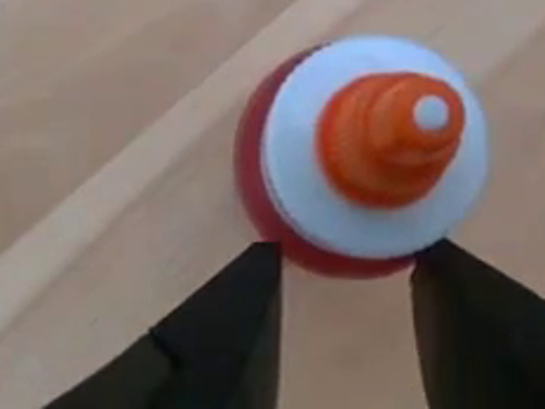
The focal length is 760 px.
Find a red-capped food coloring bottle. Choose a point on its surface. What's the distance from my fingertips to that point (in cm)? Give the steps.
Where the fingertips would meet: pixel (352, 279), depth ≈ 11.0 cm
Red-capped food coloring bottle: pixel (360, 149), depth ≈ 8.4 cm
Forward = object depth - fingertip depth = 8.4 - 11.0 = -2.6 cm
Right of the fingertips ≈ -0.1 cm
Down from the fingertips ≈ -1.9 cm
Straight-line distance = sqrt(forward^2 + right^2 + down^2) = sqrt((-2.6)^2 + (-0.1)^2 + (-1.9)^2) = 3.2 cm
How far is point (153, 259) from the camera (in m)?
0.176
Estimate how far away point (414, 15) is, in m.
0.186
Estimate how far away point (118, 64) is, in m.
0.180
